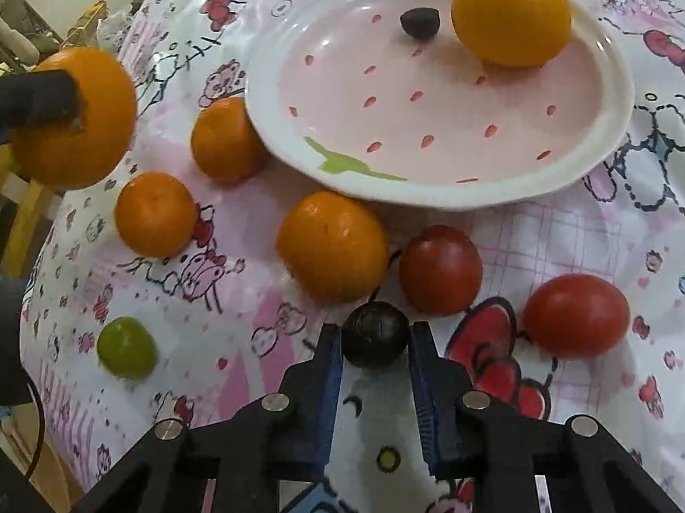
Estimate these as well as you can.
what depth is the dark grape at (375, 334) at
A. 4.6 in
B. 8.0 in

A

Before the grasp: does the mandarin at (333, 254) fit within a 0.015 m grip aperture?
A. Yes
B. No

B

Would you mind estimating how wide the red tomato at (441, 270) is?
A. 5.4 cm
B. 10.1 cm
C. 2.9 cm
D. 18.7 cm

C

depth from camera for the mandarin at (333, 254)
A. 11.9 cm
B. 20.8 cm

A

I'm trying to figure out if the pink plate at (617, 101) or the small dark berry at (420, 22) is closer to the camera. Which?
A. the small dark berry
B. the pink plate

B

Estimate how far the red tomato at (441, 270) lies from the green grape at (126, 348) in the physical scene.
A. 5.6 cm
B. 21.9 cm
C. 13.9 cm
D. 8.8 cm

C

